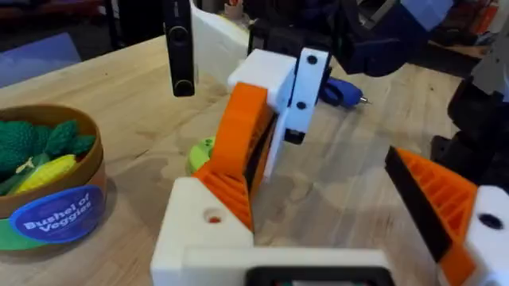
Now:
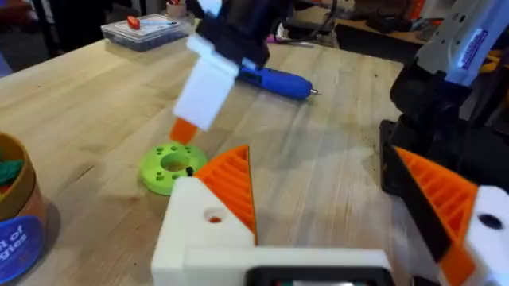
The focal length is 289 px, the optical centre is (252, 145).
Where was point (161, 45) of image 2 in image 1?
hidden
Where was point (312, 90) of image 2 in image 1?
[362, 98]
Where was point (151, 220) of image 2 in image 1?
hidden
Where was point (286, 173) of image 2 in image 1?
[328, 178]
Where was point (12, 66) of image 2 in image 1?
[81, 54]
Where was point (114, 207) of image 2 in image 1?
[163, 189]
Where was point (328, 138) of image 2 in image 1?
[374, 148]
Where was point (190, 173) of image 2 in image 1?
hidden
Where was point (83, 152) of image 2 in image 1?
[140, 137]
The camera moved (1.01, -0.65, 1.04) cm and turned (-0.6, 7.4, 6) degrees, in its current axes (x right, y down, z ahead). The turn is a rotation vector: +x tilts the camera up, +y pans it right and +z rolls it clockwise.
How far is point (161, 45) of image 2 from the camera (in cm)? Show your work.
Match in image 1: hidden, so can't triangulate
Estimated depth ≈ 76.3 cm
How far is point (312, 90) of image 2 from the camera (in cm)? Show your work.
Match in image 1: (362, 98)
Lens distortion: small
With the camera's turn undone = (362, 98) rotated by (0.6, -7.4, -6) degrees = (316, 88)
Disparity in x = 316 - 312 = 4 px, too small to triangulate
Estimated depth ≈ 60.3 cm
